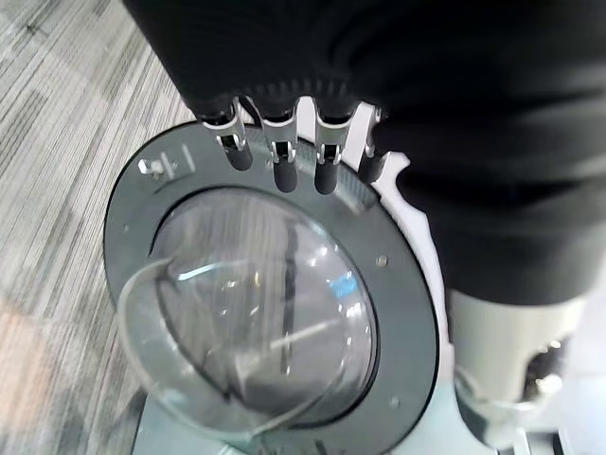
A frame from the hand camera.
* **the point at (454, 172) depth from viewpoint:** 6 cm
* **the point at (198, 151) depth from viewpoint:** 32 cm
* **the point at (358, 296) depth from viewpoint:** 30 cm
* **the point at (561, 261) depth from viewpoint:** 6 cm
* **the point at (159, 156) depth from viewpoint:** 33 cm
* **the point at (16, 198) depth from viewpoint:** 50 cm
